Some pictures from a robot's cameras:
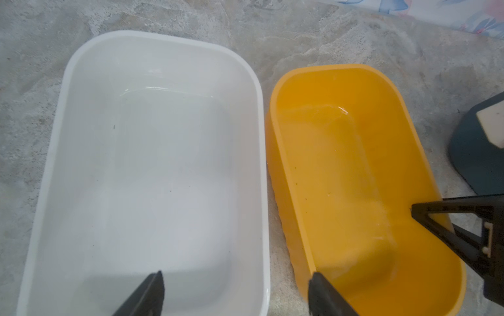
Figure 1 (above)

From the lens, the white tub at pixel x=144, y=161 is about 224 mm away.
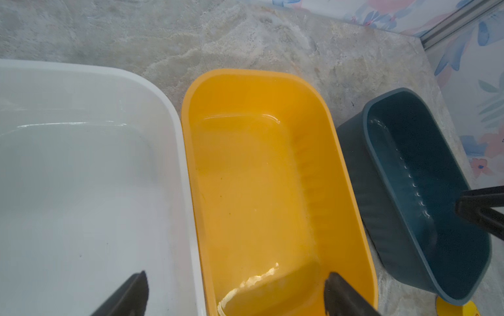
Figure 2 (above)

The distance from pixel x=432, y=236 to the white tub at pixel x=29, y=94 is 527 mm.
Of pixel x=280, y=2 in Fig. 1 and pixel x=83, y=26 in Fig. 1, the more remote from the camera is pixel x=280, y=2 in Fig. 1.
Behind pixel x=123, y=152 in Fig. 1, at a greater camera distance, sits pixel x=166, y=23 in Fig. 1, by 51 mm.
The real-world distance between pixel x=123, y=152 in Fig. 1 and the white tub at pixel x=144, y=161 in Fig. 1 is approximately 23 mm.
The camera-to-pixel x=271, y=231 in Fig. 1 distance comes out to 243 mm.
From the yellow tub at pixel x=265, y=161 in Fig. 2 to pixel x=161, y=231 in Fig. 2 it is 138 mm.
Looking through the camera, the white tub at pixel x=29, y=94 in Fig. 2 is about 148 mm away.
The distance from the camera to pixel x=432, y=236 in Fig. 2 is 374 mm.
